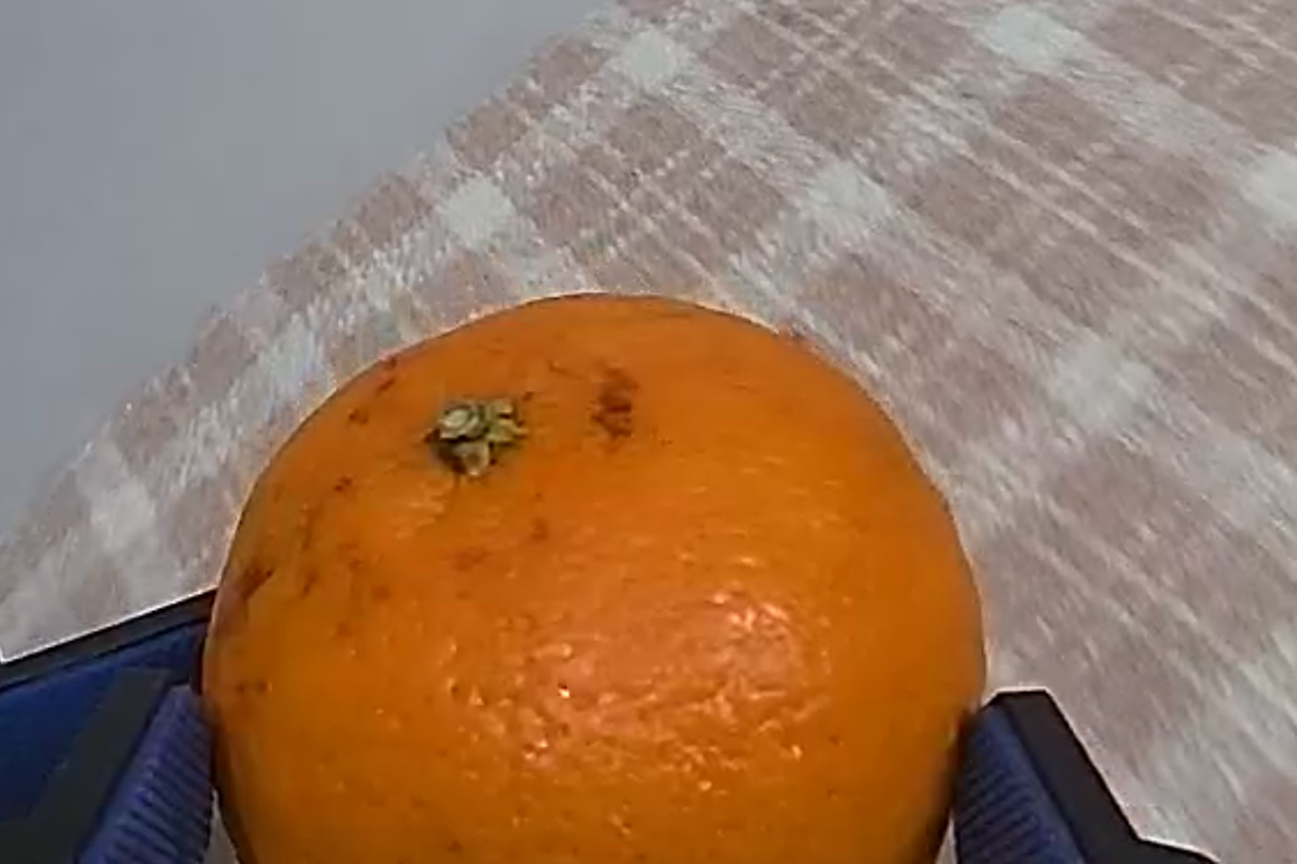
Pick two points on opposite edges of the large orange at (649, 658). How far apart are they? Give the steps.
Real size ≈ 6.6 cm
Edge pixels: (203, 676), (983, 645)
Size in the image = √((983 - 203)² + (676 - 645)²) = 781 px
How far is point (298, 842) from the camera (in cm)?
10.9
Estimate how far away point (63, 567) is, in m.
0.23
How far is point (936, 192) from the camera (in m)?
0.20
